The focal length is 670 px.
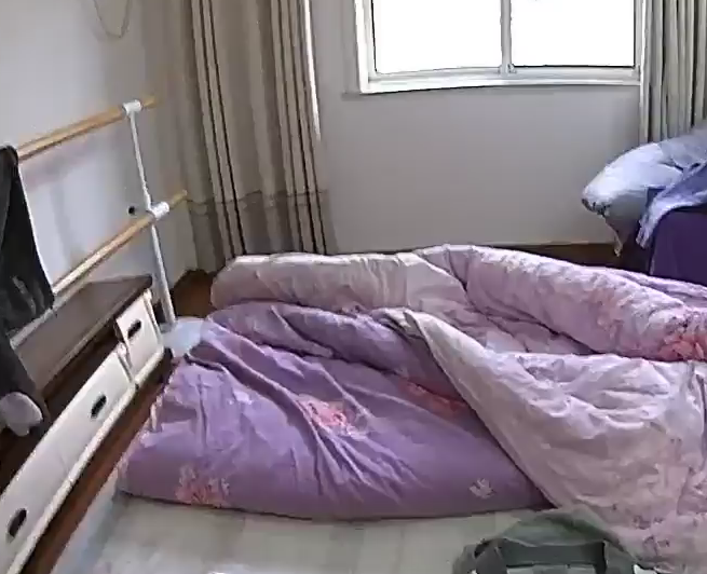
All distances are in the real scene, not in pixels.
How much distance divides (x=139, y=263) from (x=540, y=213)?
1.957m

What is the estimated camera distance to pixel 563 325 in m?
1.400

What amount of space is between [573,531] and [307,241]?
8.895ft

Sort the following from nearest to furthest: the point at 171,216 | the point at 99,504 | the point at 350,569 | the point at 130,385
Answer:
1. the point at 350,569
2. the point at 99,504
3. the point at 130,385
4. the point at 171,216

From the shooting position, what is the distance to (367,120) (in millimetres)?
3343

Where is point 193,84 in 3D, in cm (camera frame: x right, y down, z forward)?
(-88.0, -107.5, 338.0)

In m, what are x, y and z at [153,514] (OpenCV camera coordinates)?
(-0.379, 0.389, 1.134)

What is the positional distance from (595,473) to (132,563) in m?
0.788

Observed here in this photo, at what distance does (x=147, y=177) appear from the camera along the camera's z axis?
3.291 metres

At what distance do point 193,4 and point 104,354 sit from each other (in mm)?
1882

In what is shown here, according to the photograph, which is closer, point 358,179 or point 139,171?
point 139,171

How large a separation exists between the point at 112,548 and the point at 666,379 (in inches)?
40.47

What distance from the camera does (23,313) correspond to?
1828mm

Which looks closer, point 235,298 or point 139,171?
point 235,298

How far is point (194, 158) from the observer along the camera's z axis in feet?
11.590

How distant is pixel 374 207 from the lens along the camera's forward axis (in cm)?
346.2

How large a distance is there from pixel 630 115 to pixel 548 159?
1.561 feet

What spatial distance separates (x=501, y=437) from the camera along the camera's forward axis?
1.078 m

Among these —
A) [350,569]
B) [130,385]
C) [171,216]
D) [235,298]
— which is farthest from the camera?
[171,216]

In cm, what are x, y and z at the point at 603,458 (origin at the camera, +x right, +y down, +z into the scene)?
(39.1, 26.7, 97.4)

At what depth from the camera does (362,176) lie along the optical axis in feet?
11.239

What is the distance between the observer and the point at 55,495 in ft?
6.211
